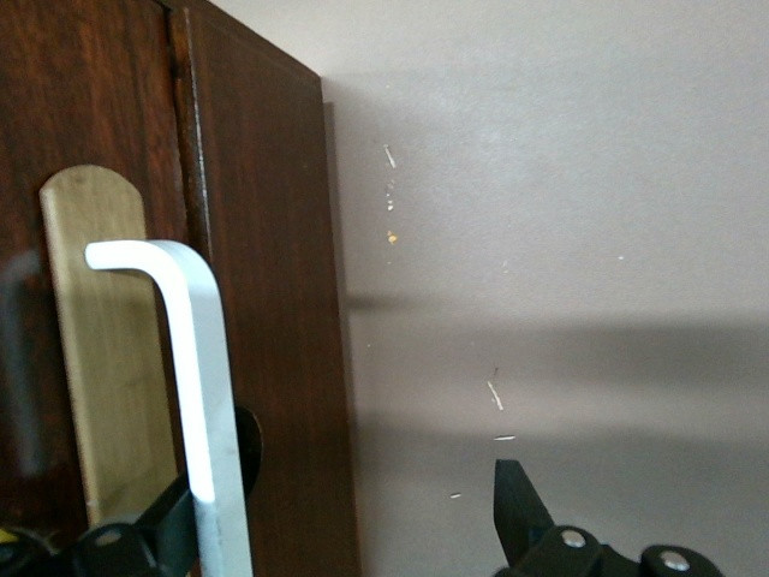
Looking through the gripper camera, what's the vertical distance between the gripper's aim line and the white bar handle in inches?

Up 2.8 inches

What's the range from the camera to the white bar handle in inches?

4.6 inches

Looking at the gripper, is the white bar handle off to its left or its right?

Left

